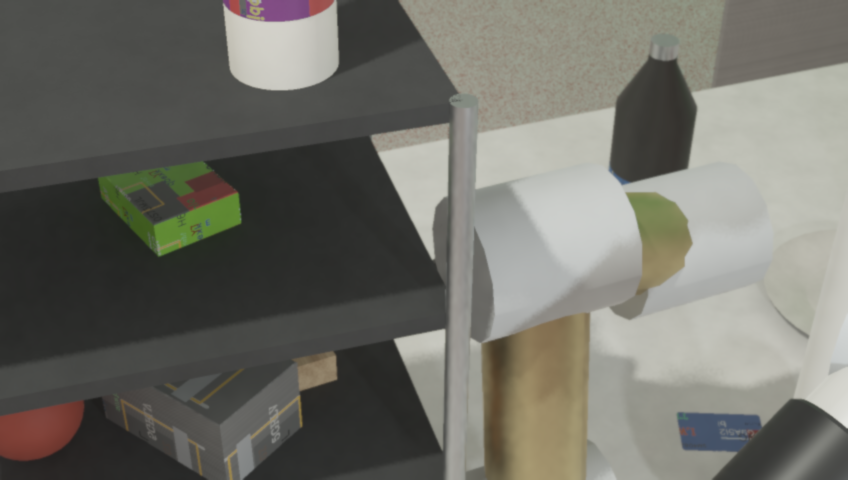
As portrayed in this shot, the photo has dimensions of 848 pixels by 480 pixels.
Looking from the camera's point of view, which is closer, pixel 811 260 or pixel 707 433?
pixel 707 433

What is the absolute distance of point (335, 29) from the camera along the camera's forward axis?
67.2 cm

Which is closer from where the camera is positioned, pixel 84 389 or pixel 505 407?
pixel 84 389

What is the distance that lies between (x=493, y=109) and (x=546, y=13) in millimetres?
584

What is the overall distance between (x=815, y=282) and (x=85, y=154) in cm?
107.0

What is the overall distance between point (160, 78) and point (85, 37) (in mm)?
70

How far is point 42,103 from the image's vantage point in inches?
25.75

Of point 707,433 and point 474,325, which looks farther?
point 707,433

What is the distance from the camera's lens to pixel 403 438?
2.815ft

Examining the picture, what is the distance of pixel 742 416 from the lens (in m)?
1.299

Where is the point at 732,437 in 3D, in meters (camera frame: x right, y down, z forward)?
(0.315, 0.202, 1.275)

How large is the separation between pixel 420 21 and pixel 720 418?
249.8 cm

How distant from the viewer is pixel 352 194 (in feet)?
2.761

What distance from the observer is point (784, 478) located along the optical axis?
2.046 feet

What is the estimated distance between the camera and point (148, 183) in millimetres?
806

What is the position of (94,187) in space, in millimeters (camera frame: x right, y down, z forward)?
(-224, -36, 847)

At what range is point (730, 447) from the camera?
1264 millimetres

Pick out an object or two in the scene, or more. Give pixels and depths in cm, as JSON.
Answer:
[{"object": "card", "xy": [716, 431], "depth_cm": 128.2}]
